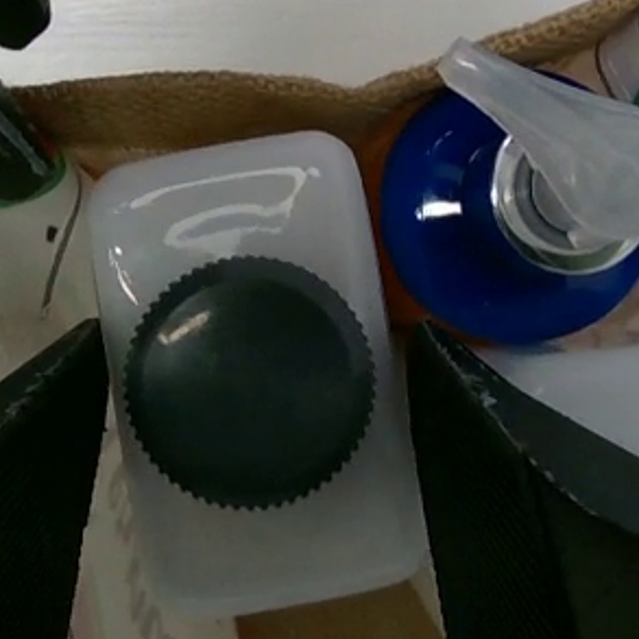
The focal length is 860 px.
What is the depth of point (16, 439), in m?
0.097
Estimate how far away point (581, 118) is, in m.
0.123
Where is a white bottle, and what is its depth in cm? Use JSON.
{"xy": [262, 424], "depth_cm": 11.6}
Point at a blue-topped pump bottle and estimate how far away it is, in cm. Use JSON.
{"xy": [528, 190], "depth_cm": 13.7}
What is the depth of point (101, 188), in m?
0.138
